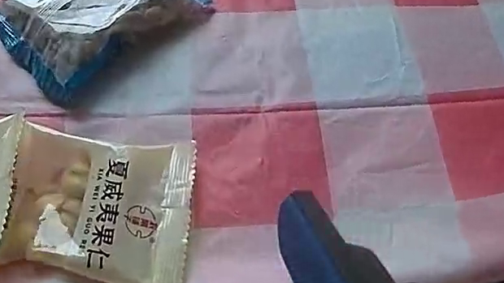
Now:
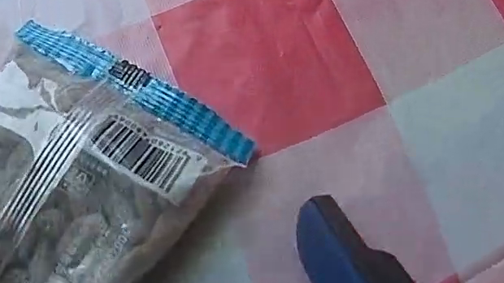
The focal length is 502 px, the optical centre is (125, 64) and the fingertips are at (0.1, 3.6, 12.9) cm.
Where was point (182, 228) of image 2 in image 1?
[162, 20]
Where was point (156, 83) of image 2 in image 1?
out of view
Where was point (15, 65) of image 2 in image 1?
out of view
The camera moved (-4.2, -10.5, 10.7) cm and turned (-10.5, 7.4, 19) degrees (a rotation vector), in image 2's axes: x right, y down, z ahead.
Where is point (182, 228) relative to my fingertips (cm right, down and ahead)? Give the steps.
In image 1: (162, 20)
Lens distortion: small
Corrected for the turn = (162, 20) rotated by (10.5, -7.4, -19) degrees = (66, -73)
Parallax in y = -73 - 228 = -301 px
Pixels from centre = -73 - 64 = -137 px
Depth = (focal length · move down - pixels from centre · move ahead) / parallax = (502 · (-10.5) - (-137) · 10.7) / (-301) = (-5271 - (-1465.9)) / (-301) = -3805.1 / (-301) = 12.6 cm
Right of the camera ≈ 1.5 cm
Down from the camera ≈ 4.3 cm
From the fingertips = (right, down, depth) - fingertips = (1.5, 4.3, 12.6) - (0.1, 3.6, 12.9) = (1.4, 0.7, -0.3) cm
Between the fingers? yes
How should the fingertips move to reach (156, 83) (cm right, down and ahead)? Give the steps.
In image 1: out of view, so can't triangulate
Depth by eye ≈ 14.0 cm
Right of the camera = (x - centre x) · depth / focal length = (156 - 125) · 14.0 / 502 = 0.9 cm
Down from the camera = (y - centre y) · depth / focal length = (83 - 64) · 14.0 / 502 = 0.5 cm
From the fingertips = (right, down, depth) - fingertips = (0.9, 0.5, 14.0) - (0.1, 3.6, 12.9) = (0.8, -3.1, 1.1) cm
Between the fingers? no
